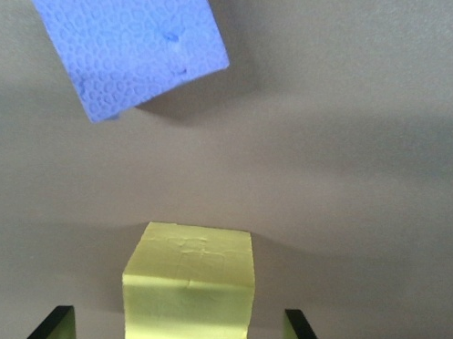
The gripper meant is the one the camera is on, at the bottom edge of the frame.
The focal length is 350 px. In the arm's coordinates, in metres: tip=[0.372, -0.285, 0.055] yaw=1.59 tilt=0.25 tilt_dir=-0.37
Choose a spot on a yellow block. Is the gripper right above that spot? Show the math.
Yellow block: at (189, 313)
Where the gripper would land: (180, 320)
Error right in the picture ≈ 0.004 m
Error up in the picture ≈ 0.004 m
Picture right, in the arm's axes = (cos(yaw), sin(yaw)) = (cos(1.59), sin(1.59)) = (-0.019, 1.000)
Picture up, in the arm's axes = (-sin(yaw), cos(yaw)) = (-1.000, -0.019)
Move = error right × picture right + error up × picture up = 0.004 × (-0.019, 1.000) + 0.004 × (-1.000, -0.019) = (-0.004, 0.004) m
Target = tip + move = (0.372, -0.285) + (-0.004, 0.004) = (0.368, -0.281) m
Distance to move = √((-0.004)² + 0.004²) = 0.006 m
Lined up (within 0.02 m)? 0.006 < 0.02, so yes
